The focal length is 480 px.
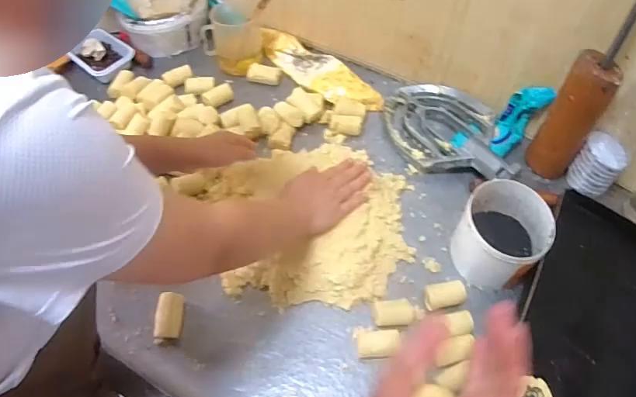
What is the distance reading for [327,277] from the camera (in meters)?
0.721

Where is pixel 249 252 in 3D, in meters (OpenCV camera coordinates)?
(-0.072, 0.057, 0.504)

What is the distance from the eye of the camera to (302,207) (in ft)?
2.273

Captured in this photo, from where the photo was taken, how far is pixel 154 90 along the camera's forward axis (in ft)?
3.076

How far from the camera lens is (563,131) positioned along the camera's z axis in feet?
2.692

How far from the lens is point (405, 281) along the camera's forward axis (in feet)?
2.503

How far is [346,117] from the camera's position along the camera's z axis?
923mm

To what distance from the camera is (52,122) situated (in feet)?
0.749

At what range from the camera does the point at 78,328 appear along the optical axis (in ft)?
1.532

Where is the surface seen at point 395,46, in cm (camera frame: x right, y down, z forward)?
(16.6, -32.9, 99.1)

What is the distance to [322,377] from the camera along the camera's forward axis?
66.5 centimetres

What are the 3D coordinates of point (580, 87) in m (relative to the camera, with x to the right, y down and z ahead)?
(0.465, -0.202, 0.745)

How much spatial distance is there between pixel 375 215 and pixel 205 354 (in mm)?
346
